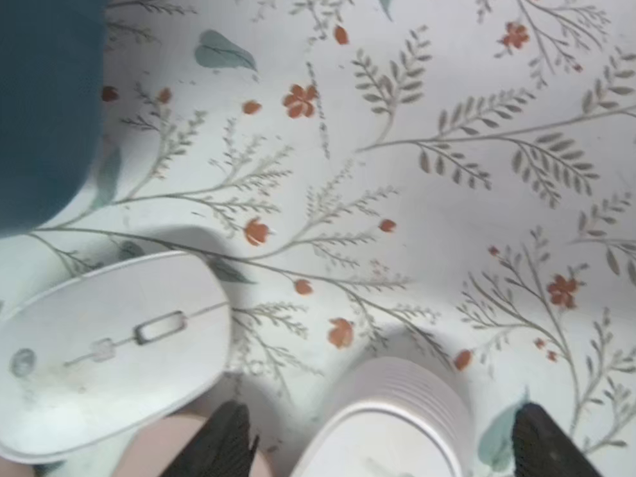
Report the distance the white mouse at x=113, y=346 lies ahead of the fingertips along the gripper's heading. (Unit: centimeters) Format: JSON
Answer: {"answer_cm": 5.3}
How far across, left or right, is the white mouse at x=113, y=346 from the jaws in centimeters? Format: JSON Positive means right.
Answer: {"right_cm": -9.9}
